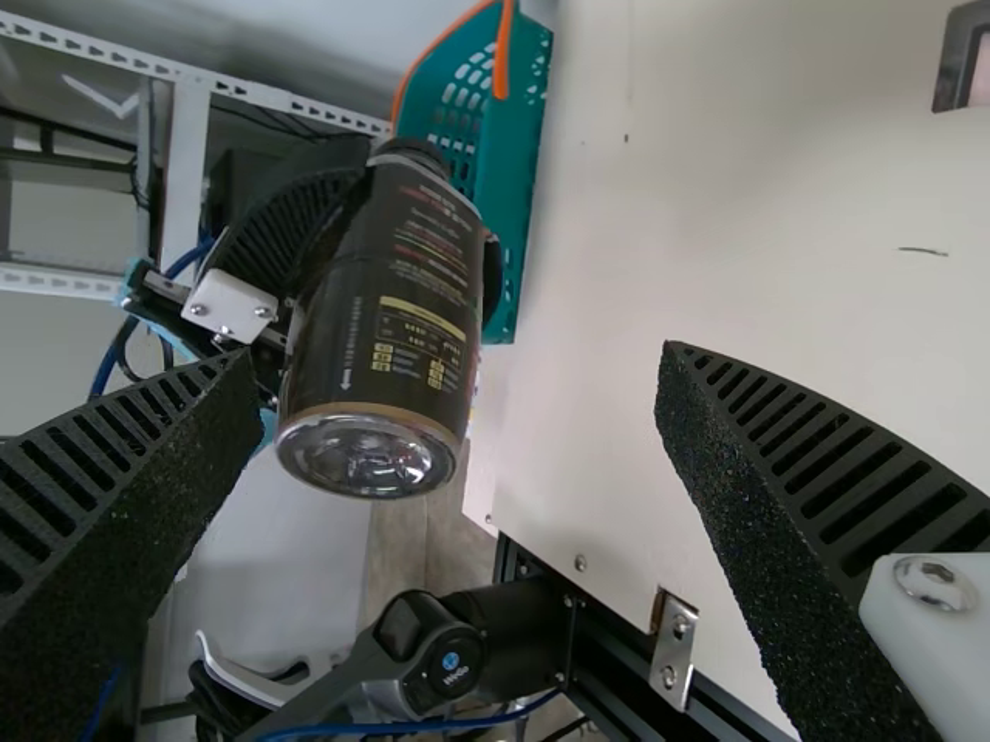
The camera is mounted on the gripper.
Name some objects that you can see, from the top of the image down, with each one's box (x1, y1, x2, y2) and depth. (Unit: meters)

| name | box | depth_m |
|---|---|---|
| teal plastic basket | [396, 3, 552, 343] | 0.587 |
| white metal shelving rack | [0, 11, 391, 300] | 1.010 |

